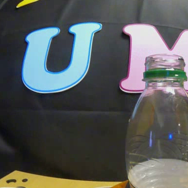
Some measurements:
Q: What's the z-distance of the spot at 82,114 from the camera (inches)? Leave out the unit.
A: 20.3
Q: What's the depth to the spot at 114,36 (inches)? Leave out the unit.
A: 21.4
Q: Using depth, how far is the spot at 82,114 from the spot at 114,36 (inches)? Leave out the unit.
A: 12.5
Q: Check whether the distance from the camera to the spot at 111,120 is below 10 inches. Yes or no?
A: no
Q: Quick check: how far is the spot at 120,110 from the spot at 48,137 (inches)? Leave out the unit.
A: 10.7
Q: distance from the spot at 35,108 to the spot at 111,120 (inches)? Leave out the unit.
A: 11.1
Q: What is the depth value of the spot at 109,162 (inches)? Leave out the unit.
A: 19.0
